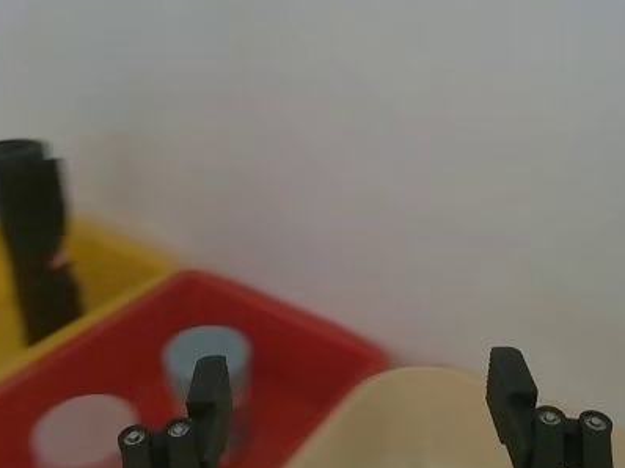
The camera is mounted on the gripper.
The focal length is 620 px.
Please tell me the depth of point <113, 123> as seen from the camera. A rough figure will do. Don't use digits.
Forty-five centimetres.
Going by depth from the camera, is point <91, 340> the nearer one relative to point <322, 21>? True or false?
False.
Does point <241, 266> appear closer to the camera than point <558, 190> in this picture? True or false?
False.
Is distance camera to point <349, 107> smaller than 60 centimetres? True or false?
True.
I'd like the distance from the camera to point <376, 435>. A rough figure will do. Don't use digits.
Thirty-eight centimetres.
